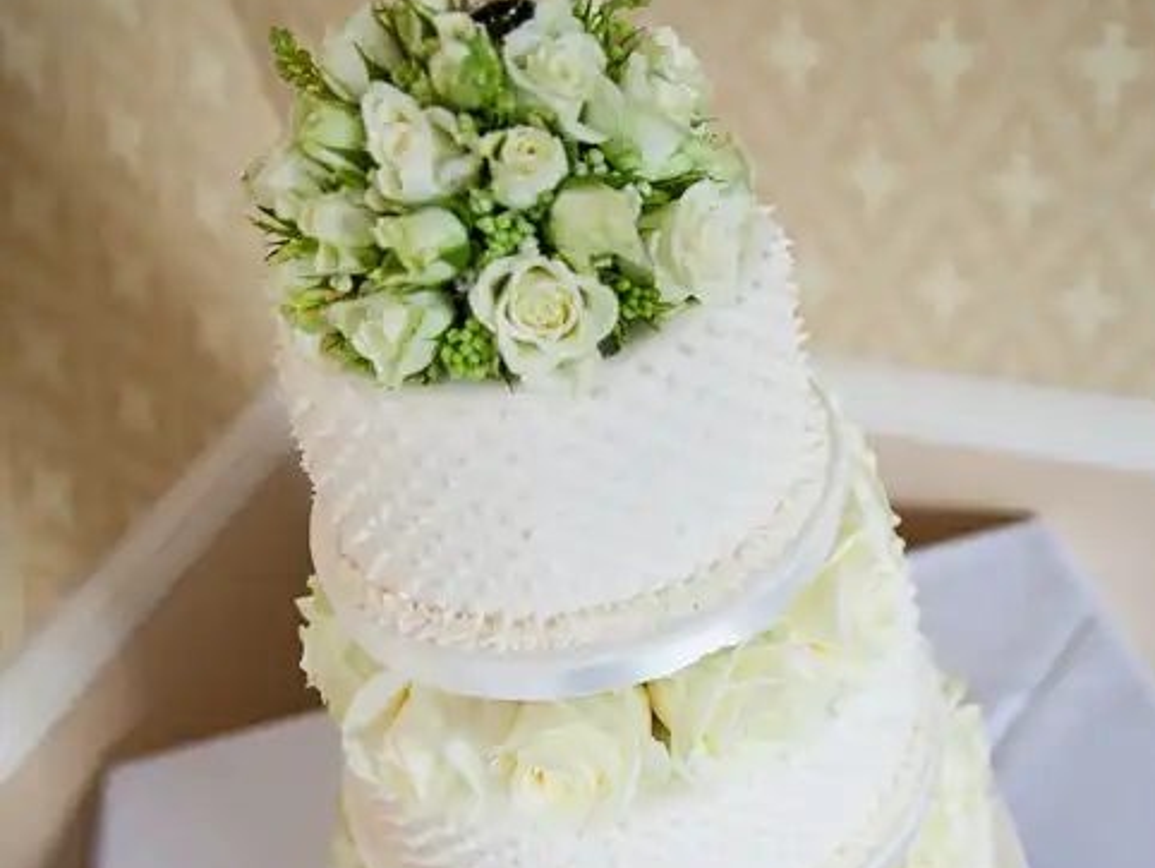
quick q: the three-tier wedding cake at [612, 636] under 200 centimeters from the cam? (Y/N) Y
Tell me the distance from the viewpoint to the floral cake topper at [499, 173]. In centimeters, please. around 67.1 centimeters
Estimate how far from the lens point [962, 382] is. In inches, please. around 50.0 inches
